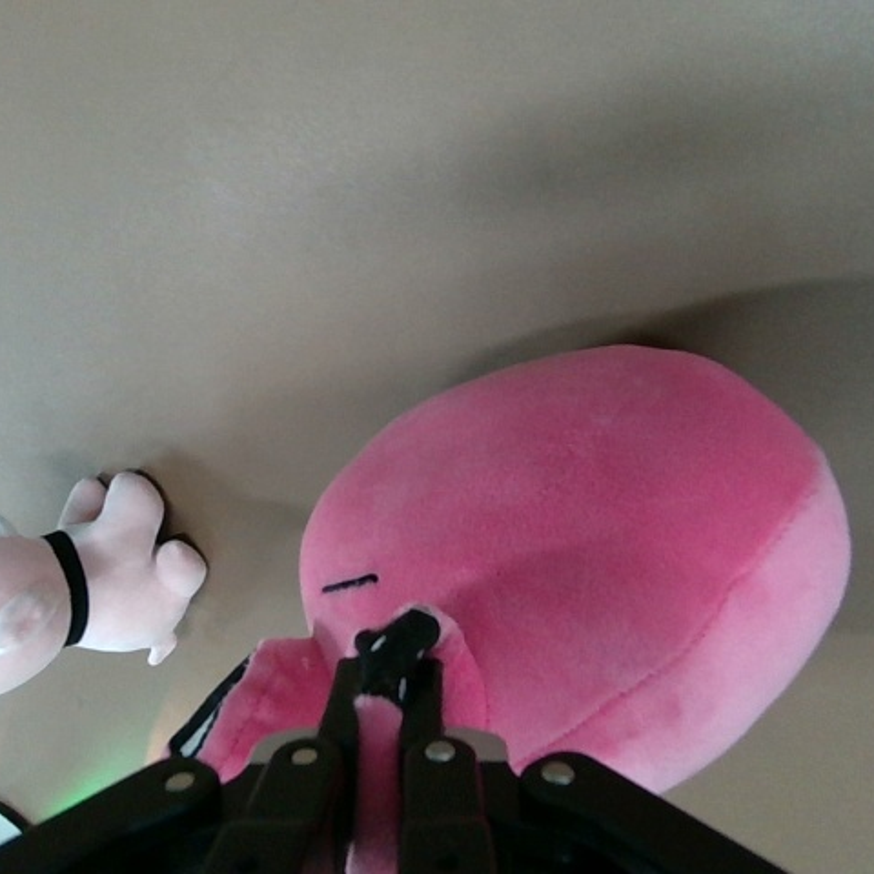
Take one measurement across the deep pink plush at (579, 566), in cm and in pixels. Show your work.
Physical size: about 15.4 cm
Edges: (300, 557), (844, 575)
Size in the image = sqrt((844 - 300)^2 + (575 - 557)^2) = 544 px
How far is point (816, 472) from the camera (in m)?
0.19
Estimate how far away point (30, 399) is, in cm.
49.8
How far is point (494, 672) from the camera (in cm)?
16.1
